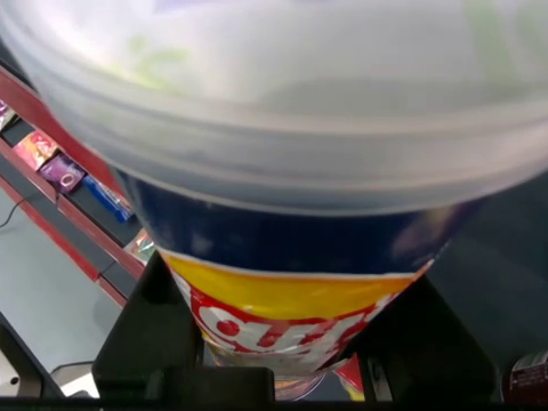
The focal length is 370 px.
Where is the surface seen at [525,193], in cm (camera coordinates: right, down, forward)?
(23.5, -1.1, 37.2)

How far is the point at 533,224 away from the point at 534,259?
0.125ft

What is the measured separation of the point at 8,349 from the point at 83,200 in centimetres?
47.9

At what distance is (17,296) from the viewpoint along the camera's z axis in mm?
1179

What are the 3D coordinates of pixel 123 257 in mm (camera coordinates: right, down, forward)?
(-315, 109, 760)

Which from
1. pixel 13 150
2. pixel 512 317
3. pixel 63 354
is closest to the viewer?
pixel 512 317

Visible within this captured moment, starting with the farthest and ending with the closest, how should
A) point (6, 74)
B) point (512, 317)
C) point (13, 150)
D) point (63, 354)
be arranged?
point (63, 354), point (13, 150), point (6, 74), point (512, 317)

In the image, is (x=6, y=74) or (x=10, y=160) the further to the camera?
(x=10, y=160)

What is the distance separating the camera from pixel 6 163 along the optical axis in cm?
135.4

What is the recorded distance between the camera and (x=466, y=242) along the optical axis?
33.3 centimetres

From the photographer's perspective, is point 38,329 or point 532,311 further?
point 38,329

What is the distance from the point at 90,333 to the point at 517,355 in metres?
1.168

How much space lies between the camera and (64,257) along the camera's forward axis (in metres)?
1.240

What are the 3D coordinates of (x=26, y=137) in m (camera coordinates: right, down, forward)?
(-0.622, -0.171, 0.891)

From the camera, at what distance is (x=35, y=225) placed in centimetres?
129.1

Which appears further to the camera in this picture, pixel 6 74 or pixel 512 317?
pixel 6 74

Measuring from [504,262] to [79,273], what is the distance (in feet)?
4.080

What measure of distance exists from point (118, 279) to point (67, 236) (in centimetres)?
24.8

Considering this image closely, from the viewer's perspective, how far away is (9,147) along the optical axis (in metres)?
0.883

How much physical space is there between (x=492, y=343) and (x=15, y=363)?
1.470ft

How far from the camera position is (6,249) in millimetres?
1253

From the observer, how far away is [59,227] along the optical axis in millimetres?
1211

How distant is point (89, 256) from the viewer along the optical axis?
1160 millimetres
